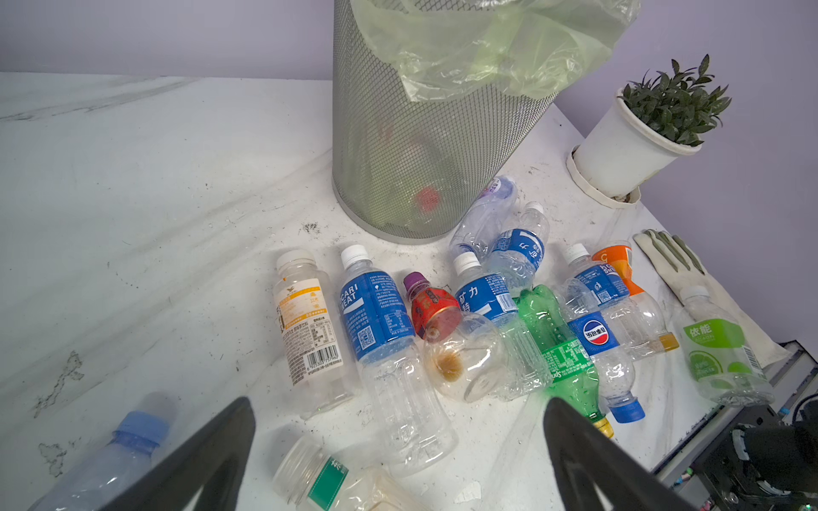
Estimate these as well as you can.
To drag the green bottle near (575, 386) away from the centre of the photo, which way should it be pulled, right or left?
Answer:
right
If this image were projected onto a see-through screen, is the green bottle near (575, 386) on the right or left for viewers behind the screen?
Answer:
left
